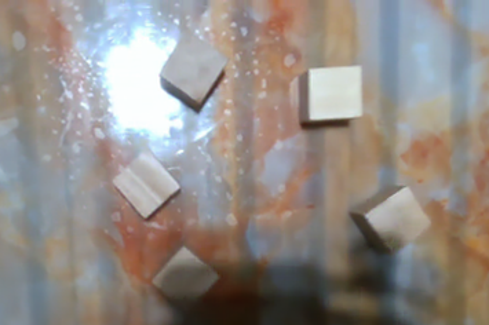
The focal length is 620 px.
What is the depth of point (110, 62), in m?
0.39
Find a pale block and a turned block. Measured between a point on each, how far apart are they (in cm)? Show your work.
Pale block: pixel (329, 84), depth ≈ 36.0 cm
Turned block: pixel (196, 64), depth ≈ 35.7 cm
Offset across the image ≈ 7.8 cm
Depth offset = 36.0 - 35.7 = 0.3 cm
Distance = sqrt(offset across the image^2 + depth offset^2) = sqrt(7.8^2 + 0.3^2) = 7.8 cm
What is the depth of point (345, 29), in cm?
38.5
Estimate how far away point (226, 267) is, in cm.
40.3
